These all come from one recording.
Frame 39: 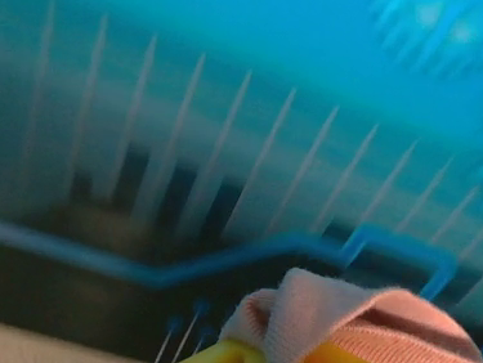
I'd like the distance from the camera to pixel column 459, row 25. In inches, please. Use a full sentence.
The distance between the lens and pixel column 459, row 25 is 14.0 inches.

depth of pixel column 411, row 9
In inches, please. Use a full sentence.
The picture puts pixel column 411, row 9 at a depth of 13.8 inches.

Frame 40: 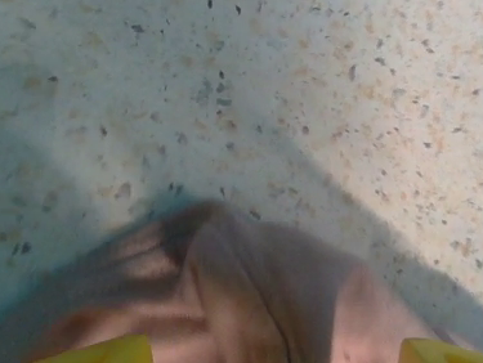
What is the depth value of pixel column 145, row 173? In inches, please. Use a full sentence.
The depth of pixel column 145, row 173 is 4.3 inches.

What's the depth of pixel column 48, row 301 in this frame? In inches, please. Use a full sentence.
Measured from the camera, pixel column 48, row 301 is 4.0 inches away.

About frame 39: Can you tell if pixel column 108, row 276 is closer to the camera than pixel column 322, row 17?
no

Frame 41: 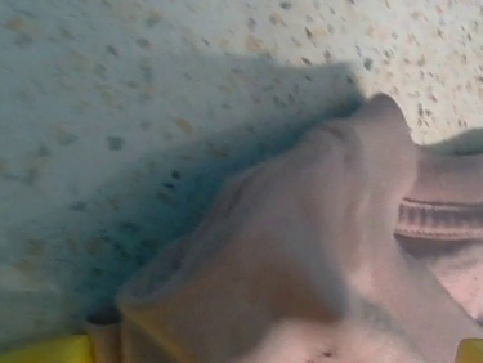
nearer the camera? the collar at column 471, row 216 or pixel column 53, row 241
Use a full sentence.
Comparing how far the collar at column 471, row 216 and pixel column 53, row 241 are from the camera, the nearer is pixel column 53, row 241.

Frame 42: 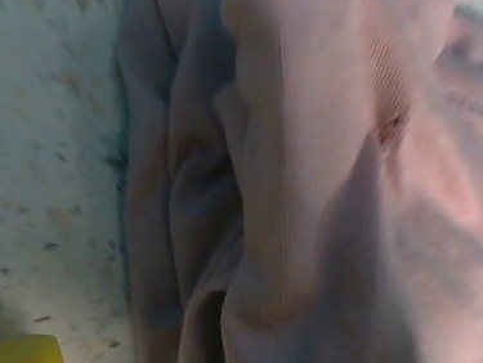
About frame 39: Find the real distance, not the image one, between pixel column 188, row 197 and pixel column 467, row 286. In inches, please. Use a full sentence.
The Euclidean distance from pixel column 188, row 197 to pixel column 467, row 286 measures 11.8 inches.

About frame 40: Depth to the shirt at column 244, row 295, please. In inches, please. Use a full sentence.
Relative to the camera, the shirt at column 244, row 295 sits at a depth of 4.1 inches.

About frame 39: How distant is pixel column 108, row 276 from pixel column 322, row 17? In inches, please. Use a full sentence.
Pixel column 322, row 17 and pixel column 108, row 276 sit about 13.1 inches from each other.

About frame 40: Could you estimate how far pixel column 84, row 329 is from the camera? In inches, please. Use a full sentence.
The camera sees pixel column 84, row 329 at a depth of 4.0 inches.

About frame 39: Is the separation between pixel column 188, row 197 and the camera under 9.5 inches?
no

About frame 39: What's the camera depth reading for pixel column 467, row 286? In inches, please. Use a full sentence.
Pixel column 467, row 286 has a depth from the camera of 19.8 inches.

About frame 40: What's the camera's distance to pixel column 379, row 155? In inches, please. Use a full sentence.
The distance between the lens and pixel column 379, row 155 is 5.5 inches.

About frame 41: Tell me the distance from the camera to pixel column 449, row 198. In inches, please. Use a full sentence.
Pixel column 449, row 198 sits 5.5 inches from the camera.

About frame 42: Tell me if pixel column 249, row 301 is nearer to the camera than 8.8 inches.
yes

